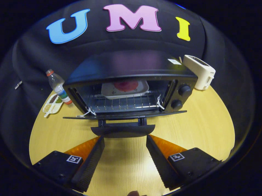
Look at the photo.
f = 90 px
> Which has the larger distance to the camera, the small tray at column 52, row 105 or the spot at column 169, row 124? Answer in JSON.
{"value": "small tray at column 52, row 105"}
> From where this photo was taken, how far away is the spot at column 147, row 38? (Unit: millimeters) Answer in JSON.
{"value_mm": 492}
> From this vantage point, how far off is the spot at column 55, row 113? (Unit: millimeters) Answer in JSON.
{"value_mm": 314}
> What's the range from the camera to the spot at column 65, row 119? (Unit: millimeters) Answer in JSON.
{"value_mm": 294}
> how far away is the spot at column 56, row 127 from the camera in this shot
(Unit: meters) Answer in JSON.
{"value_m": 0.258}
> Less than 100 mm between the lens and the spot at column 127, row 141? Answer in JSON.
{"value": false}
